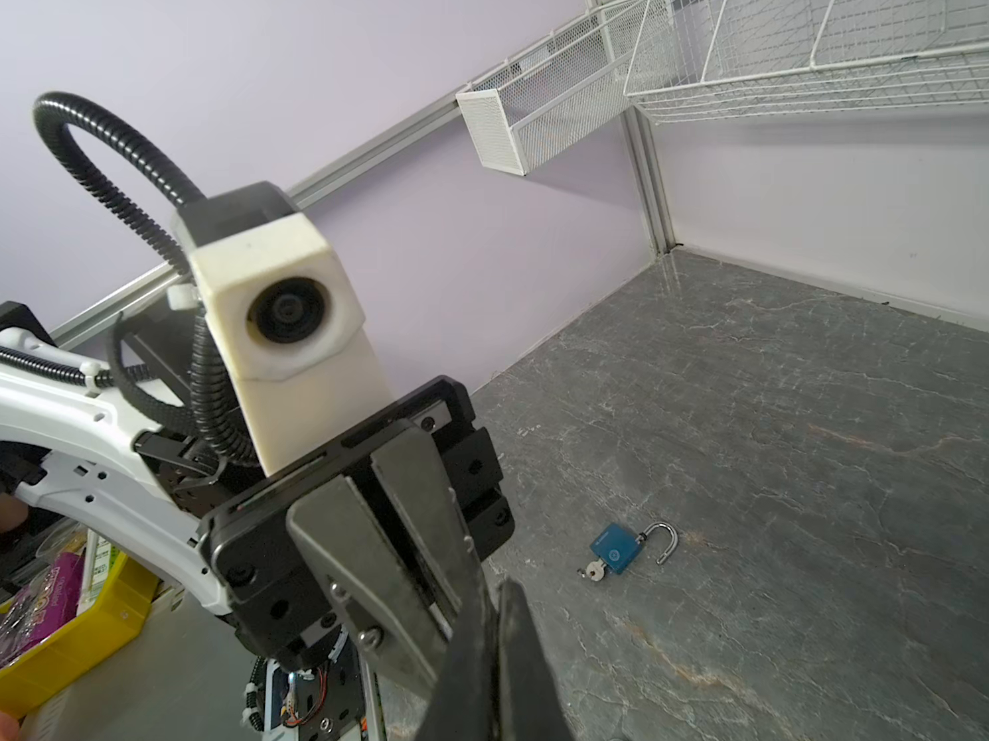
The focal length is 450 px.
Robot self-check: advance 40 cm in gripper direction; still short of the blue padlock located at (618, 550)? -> no
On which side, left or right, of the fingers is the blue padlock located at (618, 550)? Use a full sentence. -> To center on the blue padlock located at (618, 550), the arm must translate right.
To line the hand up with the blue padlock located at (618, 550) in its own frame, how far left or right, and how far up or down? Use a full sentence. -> The in-plane displacement from the gripper axis to the blue padlock located at (618, 550) amounts to 13.1 cm right and 27.6 cm down.
